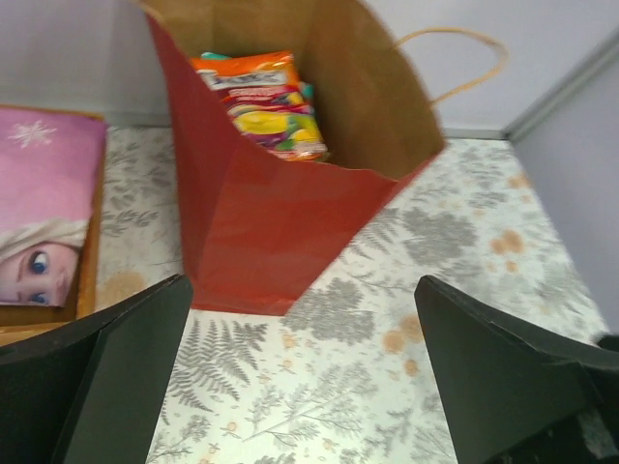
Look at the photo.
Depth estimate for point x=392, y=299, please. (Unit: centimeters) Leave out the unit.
52
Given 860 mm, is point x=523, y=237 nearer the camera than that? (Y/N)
Y
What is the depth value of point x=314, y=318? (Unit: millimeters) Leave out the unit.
471
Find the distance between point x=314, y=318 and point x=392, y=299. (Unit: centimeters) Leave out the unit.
12
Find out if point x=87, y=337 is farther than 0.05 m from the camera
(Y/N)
Y
